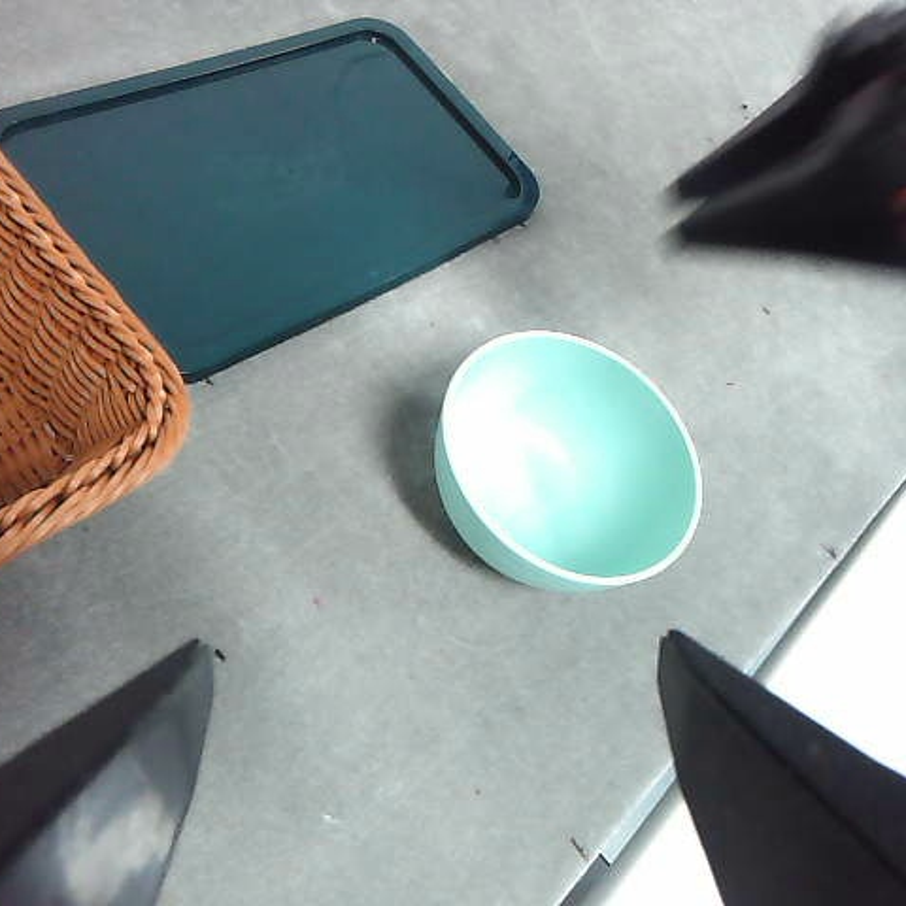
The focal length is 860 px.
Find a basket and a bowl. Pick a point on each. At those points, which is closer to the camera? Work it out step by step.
Basket: at (74, 404), depth ~ 32.6 cm
Bowl: at (565, 457), depth ~ 43.1 cm
Comparison: 32.6 < 43.1
Closer: basket
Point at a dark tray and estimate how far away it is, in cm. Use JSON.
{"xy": [259, 189], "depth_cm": 43.7}
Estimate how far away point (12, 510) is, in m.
0.263
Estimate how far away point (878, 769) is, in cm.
8.4
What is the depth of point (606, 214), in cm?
52.8
